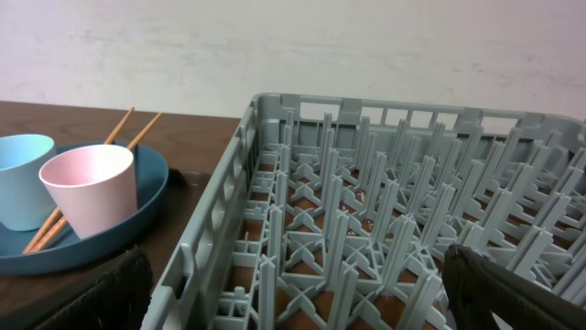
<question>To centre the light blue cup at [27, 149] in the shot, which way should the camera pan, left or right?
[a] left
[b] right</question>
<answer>[a]</answer>
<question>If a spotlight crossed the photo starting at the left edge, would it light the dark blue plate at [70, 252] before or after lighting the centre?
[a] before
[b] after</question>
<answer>[a]</answer>
